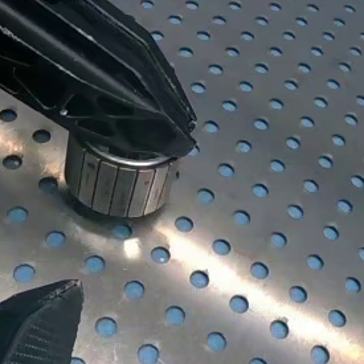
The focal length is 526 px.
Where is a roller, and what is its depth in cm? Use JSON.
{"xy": [119, 171], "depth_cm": 15.9}
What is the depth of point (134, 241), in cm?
18.1
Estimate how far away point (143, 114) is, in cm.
14.1
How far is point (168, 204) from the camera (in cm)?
19.2
